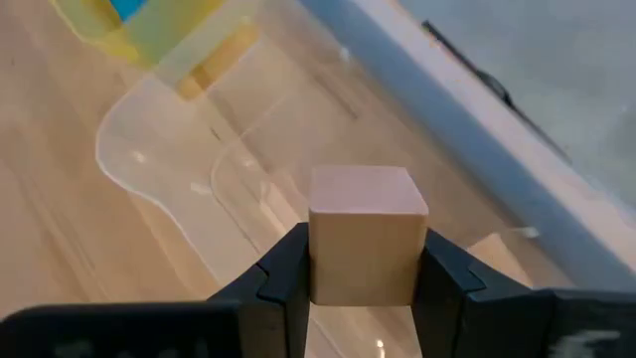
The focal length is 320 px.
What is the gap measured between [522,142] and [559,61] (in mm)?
73

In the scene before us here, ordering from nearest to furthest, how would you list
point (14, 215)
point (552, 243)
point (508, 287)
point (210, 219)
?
point (508, 287), point (552, 243), point (210, 219), point (14, 215)

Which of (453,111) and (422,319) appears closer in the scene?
(422,319)

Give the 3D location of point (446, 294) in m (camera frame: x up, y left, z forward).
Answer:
(-0.024, -0.026, 0.068)

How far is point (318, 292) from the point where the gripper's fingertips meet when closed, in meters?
0.028

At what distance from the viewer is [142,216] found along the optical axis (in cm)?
22.3

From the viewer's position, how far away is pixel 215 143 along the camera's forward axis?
22.5 cm

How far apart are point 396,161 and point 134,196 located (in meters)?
0.183

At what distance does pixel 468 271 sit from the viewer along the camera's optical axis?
0.069 m

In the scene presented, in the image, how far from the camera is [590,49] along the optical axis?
19.6 centimetres

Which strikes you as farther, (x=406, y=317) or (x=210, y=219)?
(x=210, y=219)

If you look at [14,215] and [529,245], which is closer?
[529,245]

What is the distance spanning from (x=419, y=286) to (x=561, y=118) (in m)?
0.171

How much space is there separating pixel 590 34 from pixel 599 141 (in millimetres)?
69

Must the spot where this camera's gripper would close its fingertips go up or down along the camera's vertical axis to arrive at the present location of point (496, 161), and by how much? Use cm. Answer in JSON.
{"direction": "up", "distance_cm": 2.8}

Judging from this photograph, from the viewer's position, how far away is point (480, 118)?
0.174 metres

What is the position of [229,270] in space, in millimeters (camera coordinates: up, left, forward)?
(-59, 61, 208)

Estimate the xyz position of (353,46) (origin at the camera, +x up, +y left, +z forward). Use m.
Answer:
(0.091, -0.020, 0.219)

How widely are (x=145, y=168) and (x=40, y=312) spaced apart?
218 mm

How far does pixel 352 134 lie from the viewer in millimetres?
211

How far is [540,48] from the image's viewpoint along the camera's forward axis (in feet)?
0.656

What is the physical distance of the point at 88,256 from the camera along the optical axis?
224mm

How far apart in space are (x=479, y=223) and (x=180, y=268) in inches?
7.55

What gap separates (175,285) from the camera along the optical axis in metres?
0.211

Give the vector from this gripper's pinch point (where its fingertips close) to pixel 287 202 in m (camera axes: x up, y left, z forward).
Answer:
(0.004, 0.034, 0.101)

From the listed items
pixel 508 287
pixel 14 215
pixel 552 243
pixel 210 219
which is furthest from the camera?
pixel 14 215

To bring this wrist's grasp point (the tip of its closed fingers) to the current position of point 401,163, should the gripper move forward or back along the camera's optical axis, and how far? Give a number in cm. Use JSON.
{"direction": "forward", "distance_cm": 9.3}
